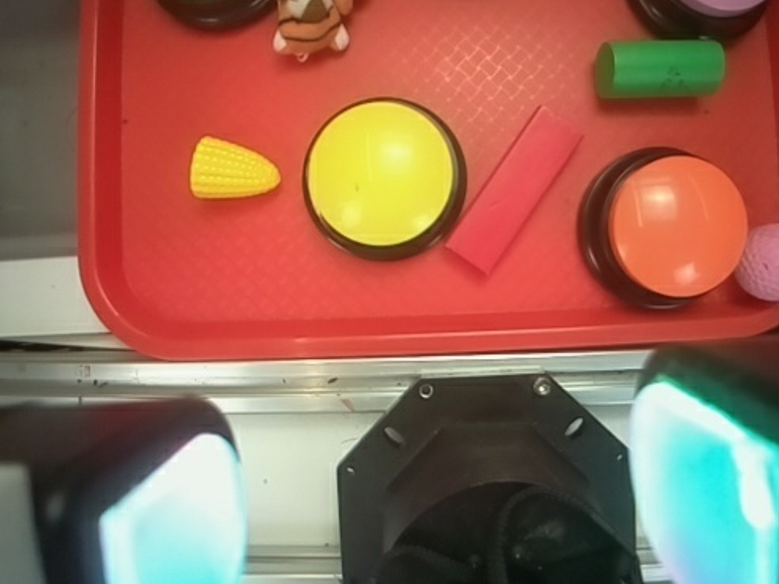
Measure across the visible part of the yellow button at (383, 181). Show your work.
True span ≈ 8.1 cm
Edges: (383, 98), (383, 260)
Span in the image = 260 − 98 = 162 px
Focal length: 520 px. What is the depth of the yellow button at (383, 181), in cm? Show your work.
Distance = focal length × true span ÷ span in the image = 520 × 8.1 ÷ 162 = 26.0 cm
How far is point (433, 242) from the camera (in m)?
0.279
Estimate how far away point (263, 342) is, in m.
0.275
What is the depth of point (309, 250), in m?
0.288
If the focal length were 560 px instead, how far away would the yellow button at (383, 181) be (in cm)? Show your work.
Distance = focal length × true span ÷ span in the image = 560 × 8.1 ÷ 162 = 28.0 cm
